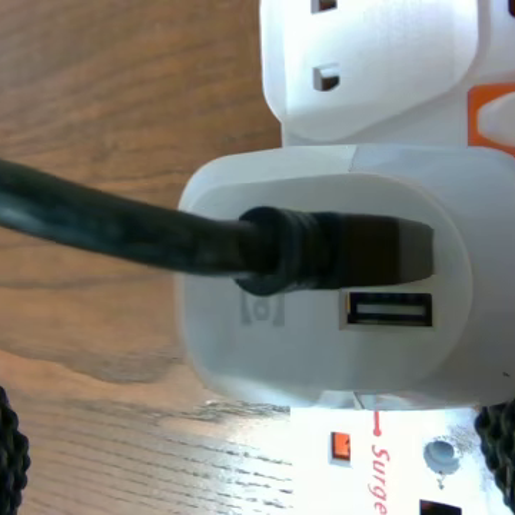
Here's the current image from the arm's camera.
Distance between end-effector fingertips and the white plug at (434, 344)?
0.044m
